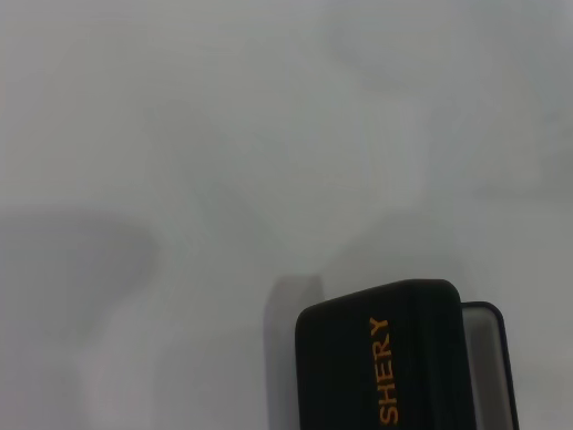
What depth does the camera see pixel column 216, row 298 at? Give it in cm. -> ~25.9 cm
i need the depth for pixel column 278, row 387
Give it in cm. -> ~25.4 cm
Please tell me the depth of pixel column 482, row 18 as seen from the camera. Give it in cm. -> ~30.6 cm
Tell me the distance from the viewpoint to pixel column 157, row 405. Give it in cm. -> ~24.6 cm
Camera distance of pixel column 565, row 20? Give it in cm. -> ~31.2 cm
